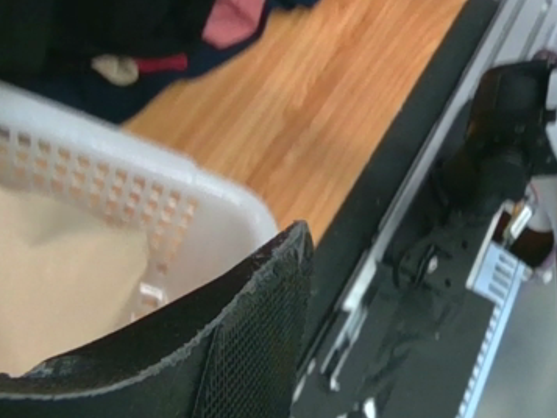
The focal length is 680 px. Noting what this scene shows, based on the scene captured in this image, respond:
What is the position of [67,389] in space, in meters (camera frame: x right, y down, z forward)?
(-0.018, 0.016, 0.068)

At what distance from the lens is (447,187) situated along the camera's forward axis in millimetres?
555

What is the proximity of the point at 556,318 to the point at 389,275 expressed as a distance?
6.41 inches

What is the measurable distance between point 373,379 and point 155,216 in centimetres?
19.7

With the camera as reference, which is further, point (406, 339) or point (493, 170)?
point (406, 339)

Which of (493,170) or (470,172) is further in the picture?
(470,172)

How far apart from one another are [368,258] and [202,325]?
44.8 cm

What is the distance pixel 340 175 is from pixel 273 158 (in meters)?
0.057

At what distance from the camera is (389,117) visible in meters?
0.598

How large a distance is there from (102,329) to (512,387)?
12.63 inches

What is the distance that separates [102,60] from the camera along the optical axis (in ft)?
1.610

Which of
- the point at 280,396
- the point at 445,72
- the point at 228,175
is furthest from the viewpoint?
the point at 445,72

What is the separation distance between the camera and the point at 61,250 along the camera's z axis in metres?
0.369

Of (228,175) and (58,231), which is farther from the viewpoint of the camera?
(228,175)

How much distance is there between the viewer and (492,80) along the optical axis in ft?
1.576

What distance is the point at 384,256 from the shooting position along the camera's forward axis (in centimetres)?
53.8

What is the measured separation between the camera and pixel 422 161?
591 mm

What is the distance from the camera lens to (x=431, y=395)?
0.501m

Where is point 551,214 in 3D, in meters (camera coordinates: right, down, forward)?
(0.257, 0.007, 0.604)

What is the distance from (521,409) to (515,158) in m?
0.207

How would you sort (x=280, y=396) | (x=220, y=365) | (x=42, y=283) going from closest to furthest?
(x=220, y=365) → (x=280, y=396) → (x=42, y=283)

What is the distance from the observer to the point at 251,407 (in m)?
0.105

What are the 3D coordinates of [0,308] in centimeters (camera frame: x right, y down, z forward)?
(-12.6, 4.5, 35.9)
